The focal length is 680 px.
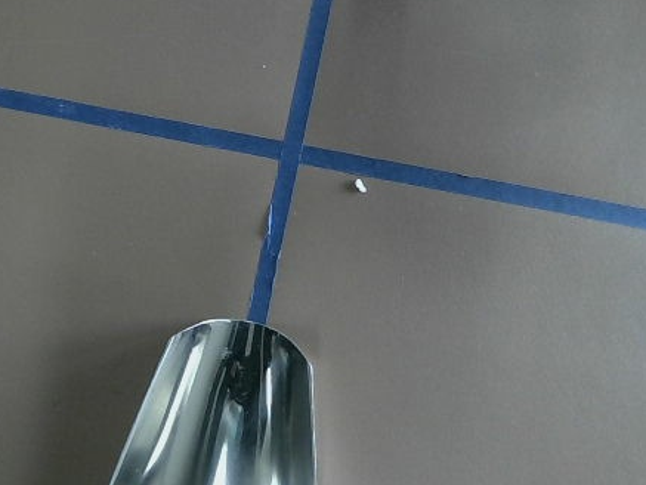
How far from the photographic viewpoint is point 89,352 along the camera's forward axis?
34.4 centimetres

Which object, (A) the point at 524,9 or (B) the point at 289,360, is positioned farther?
(A) the point at 524,9

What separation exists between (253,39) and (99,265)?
0.467ft

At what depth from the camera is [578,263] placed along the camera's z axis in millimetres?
353

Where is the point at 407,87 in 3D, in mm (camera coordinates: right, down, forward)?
(43, -80, 356)

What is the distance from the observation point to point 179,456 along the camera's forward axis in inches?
12.41

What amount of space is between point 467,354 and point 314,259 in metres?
0.09

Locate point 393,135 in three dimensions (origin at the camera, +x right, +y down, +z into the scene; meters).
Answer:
(0.036, -0.055, 0.354)

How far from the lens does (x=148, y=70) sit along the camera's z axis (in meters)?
0.35

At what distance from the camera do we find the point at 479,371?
34.8 cm

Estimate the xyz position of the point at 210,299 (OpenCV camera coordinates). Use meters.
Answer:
(-0.058, 0.029, 0.347)

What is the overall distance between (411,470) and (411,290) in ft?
0.29

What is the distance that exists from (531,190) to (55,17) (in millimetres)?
263

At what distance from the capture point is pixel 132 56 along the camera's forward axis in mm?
354

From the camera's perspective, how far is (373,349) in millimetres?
347

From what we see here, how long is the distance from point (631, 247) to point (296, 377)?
0.18m

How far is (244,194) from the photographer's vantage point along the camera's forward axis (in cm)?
35.1

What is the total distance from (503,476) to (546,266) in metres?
0.11

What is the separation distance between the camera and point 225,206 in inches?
13.78
